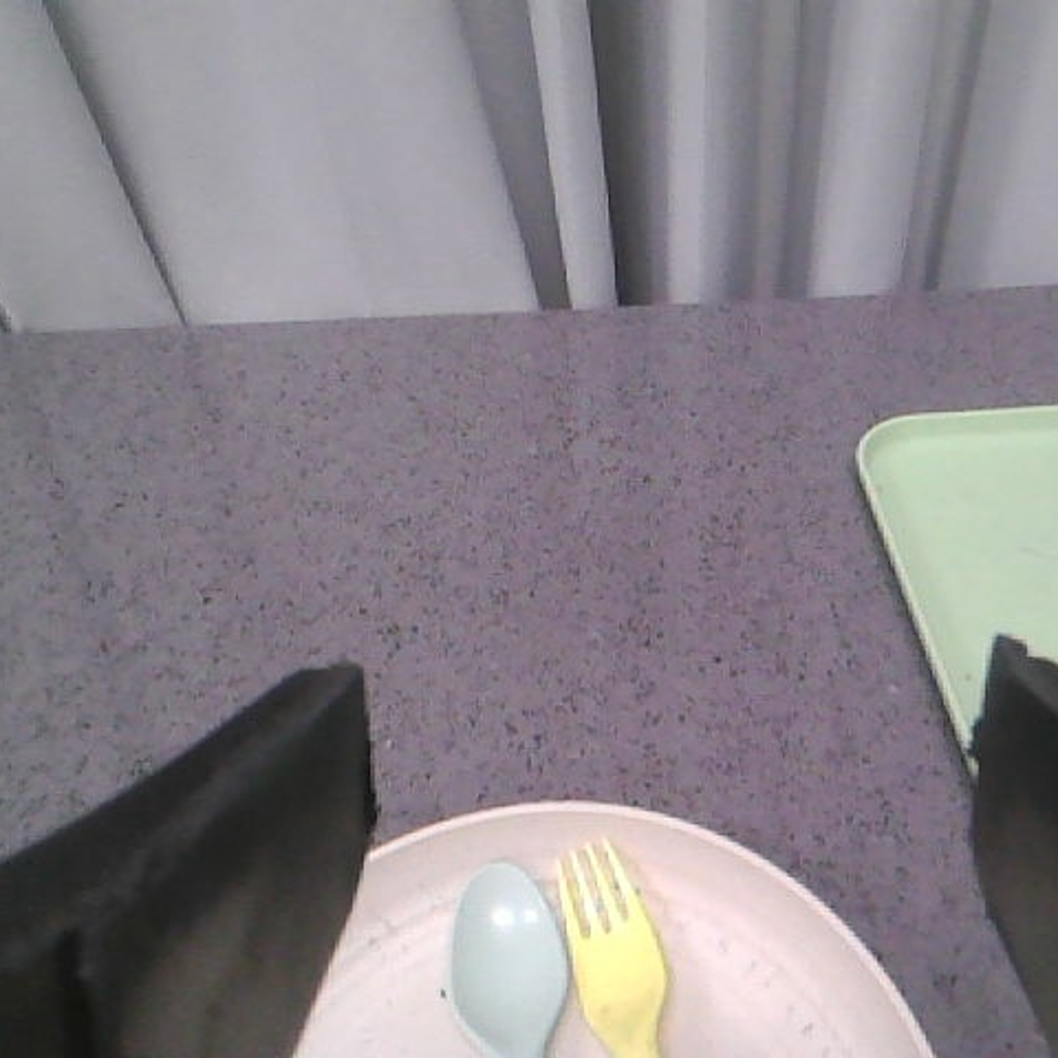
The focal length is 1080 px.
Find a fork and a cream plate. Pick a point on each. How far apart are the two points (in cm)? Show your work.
Fork: at (616, 957), depth ≈ 30.5 cm
Cream plate: at (774, 979), depth ≈ 30.4 cm
Difference in the image plane ≈ 4.5 cm
Depth difference = 30.5 − 30.4 = 0.1 cm
Straight-line distance = √(difference in the image plane² + depth difference²) = √(4.5² + 0.1²) = 4.5 cm
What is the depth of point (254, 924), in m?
0.084
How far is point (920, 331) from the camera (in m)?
0.590
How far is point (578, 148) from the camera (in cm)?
55.6
